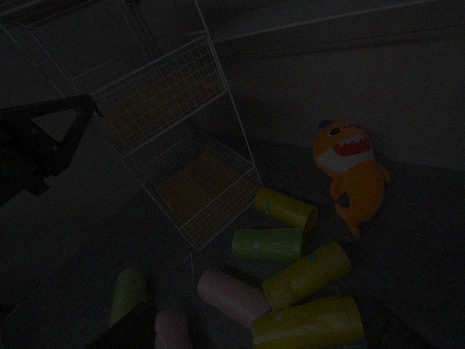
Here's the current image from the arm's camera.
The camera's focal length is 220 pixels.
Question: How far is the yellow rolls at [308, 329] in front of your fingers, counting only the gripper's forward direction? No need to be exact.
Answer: About 11 centimetres

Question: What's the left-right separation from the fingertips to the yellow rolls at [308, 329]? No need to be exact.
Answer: Right 6 centimetres

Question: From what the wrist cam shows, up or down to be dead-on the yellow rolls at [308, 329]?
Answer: Down

